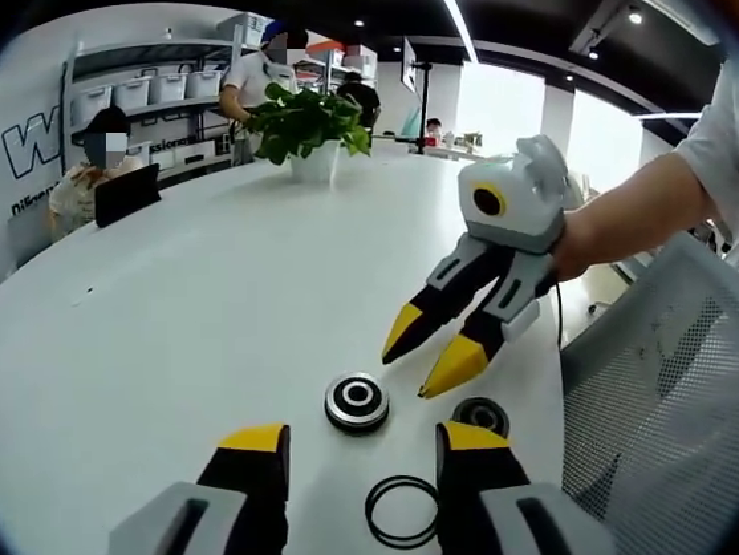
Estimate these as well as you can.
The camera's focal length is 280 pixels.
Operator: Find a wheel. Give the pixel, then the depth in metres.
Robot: [356, 402], 0.164 m
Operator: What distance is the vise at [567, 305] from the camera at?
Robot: No vise in view, so I can't say.
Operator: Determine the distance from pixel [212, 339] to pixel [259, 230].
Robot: 0.267 m
